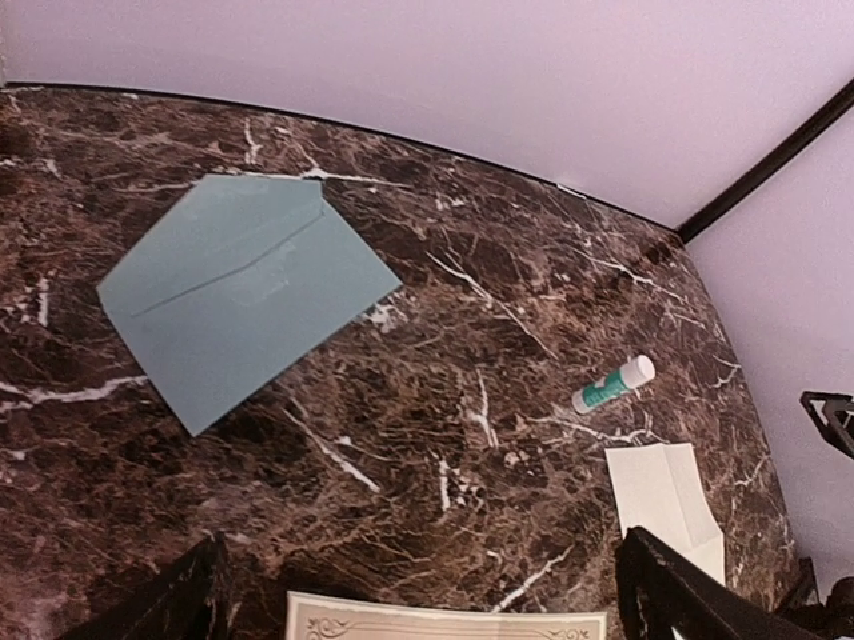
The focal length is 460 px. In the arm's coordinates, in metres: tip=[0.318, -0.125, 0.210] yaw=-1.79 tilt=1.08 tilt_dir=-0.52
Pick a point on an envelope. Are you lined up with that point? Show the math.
Envelope: pixel (254, 270)
Spot straight below the gripper: (266, 572)
Offset right in the image: about -0.040 m
Offset up in the image: about 0.215 m
Image right, in the arm's axes = (cos(yaw), sin(yaw)) = (cos(-1.79), sin(-1.79)) = (-0.217, -0.976)
Image up, in the arm's axes = (-sin(yaw), cos(yaw)) = (0.976, -0.217)
Move = offset right * image right + offset up * image up = -0.040 * (-0.217, -0.976) + 0.215 * (0.976, -0.217) = (0.219, -0.008) m
New position = tip + move = (0.318, -0.125) + (0.219, -0.008) = (0.537, -0.133) m
Length of the move = sqrt(0.219^2 + (-0.008)^2) = 0.219 m
Lined up (within 0.02 m)? 0.219 >= 0.02, so no
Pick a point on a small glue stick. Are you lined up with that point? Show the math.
Small glue stick: pixel (638, 370)
Spot straight below the gripper: (266, 572)
Offset right in the image: about 0.273 m
Offset up in the image: about 0.160 m
Image right, in the arm's axes = (cos(yaw), sin(yaw)) = (cos(-1.79), sin(-1.79)) = (-0.217, -0.976)
Image up, in the arm's axes = (-sin(yaw), cos(yaw)) = (0.976, -0.217)
Move = offset right * image right + offset up * image up = 0.273 * (-0.217, -0.976) + 0.160 * (0.976, -0.217) = (0.097, -0.301) m
New position = tip + move = (0.318, -0.125) + (0.097, -0.301) = (0.415, -0.426) m
Length of the move = sqrt(0.097^2 + (-0.301)^2) = 0.316 m
Lined up (within 0.02 m)? 0.316 >= 0.02, so no
